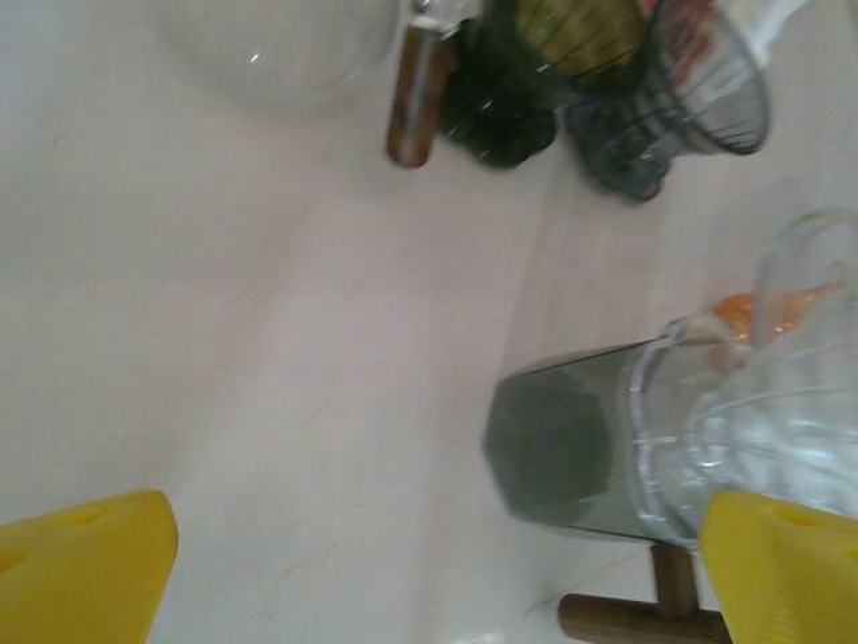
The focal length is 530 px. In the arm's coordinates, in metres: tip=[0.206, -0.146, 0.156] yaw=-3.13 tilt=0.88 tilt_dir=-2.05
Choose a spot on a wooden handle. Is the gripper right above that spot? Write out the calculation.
Wooden handle: at (426, 47)
Going straight down, the gripper lands at: (266, 500)
Gap right in the picture ≈ 0.030 m
Gap up in the picture ≈ 0.168 m
Picture right, in the arm's axes = (cos(yaw), sin(yaw)) = (cos(-3.13), sin(-3.13)) = (-1.000, -0.012)
Picture up, in the arm's axes = (-sin(yaw), cos(yaw)) = (0.012, -1.000)
Move = gap right × picture right + gap up × picture up = 0.030 × (-1.000, -0.012) + 0.168 × (0.012, -1.000) = (-0.028, -0.168) m
New position = tip + move = (0.206, -0.146) + (-0.028, -0.168) = (0.178, -0.314) m
Distance to move = √((-0.028)² + (-0.168)²) = 0.170 m
Lined up (within 0.02 m)? 0.170 ≥ 0.02, so no
